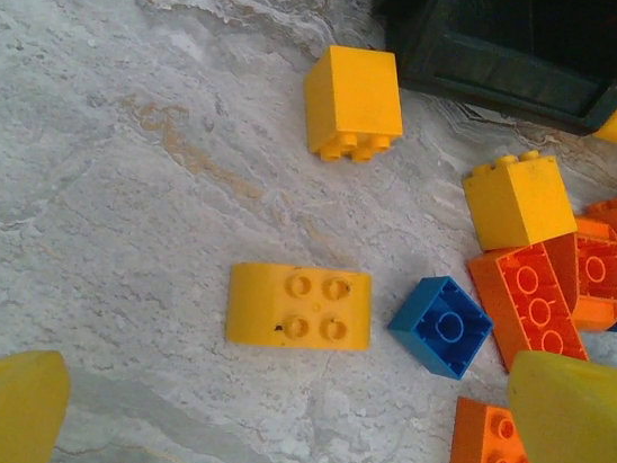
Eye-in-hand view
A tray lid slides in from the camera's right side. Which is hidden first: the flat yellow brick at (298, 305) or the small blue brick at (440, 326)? the small blue brick
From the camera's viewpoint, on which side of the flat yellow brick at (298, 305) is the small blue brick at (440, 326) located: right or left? right
